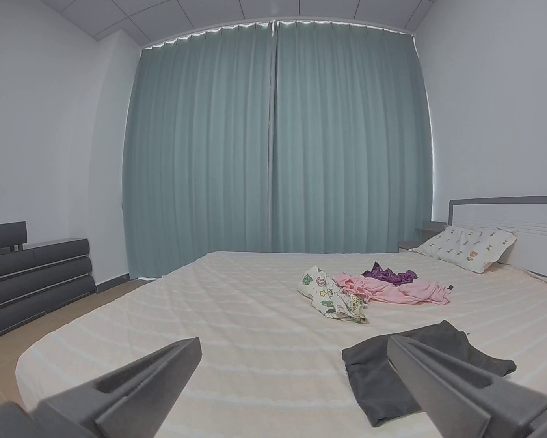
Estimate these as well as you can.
**Question:** Under 2.6 feet from the camera, the spot at (382, 129)?
**Answer:** No.

**Question:** Under 2.3 feet from the camera, the spot at (201, 313)?
**Answer:** Yes.

**Question:** Under 3.2 feet from the camera, the spot at (332, 242)?
**Answer:** No.

**Question:** Under 4 feet from the camera, the spot at (432, 233)?
**Answer:** No.

**Question:** Under 3 feet from the camera, the spot at (449, 105)?
**Answer:** No.

**Question:** Under 4.7 feet from the camera, the spot at (164, 261)?
**Answer:** No.

